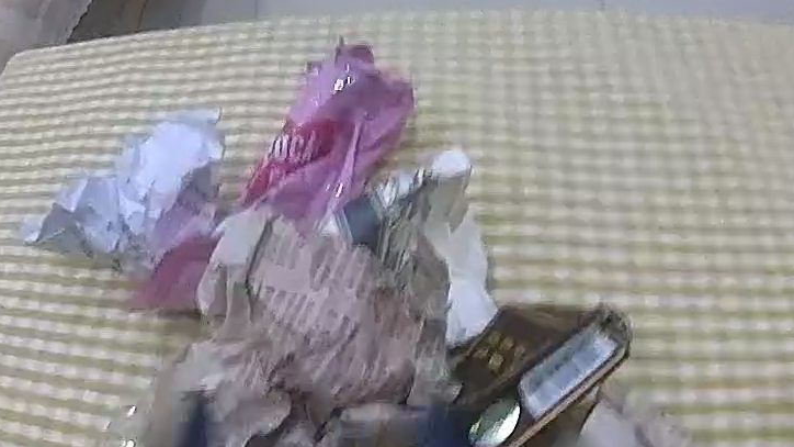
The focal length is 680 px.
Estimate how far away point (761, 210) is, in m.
0.24
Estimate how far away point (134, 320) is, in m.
0.29
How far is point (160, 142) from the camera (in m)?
0.28
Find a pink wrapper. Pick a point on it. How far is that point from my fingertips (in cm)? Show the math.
Where the fingertips would meet: at (318, 435), depth ~ 12.9 cm
Pink wrapper: at (352, 110), depth ~ 27.4 cm
Ahead = object depth - fingertip depth = 27.4 - 12.9 = 14.5 cm
Right of the fingertips ~ 1.5 cm
Down from the fingertips ~ -9.3 cm
Straight-line distance = sqrt(ahead**2 + right**2 + down**2) = sqrt(14.5**2 + 1.5**2 + (-9.3)**2) = 17.3 cm
